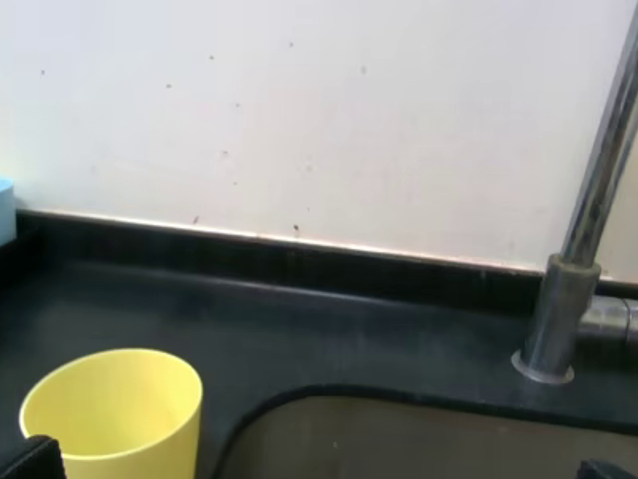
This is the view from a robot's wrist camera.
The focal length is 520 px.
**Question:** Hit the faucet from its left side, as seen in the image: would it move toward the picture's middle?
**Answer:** no

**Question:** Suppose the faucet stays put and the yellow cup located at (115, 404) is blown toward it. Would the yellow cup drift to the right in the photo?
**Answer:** yes

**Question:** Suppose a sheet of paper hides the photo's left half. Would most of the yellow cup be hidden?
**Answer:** yes

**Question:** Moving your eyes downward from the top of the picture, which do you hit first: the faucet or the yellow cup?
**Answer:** the faucet

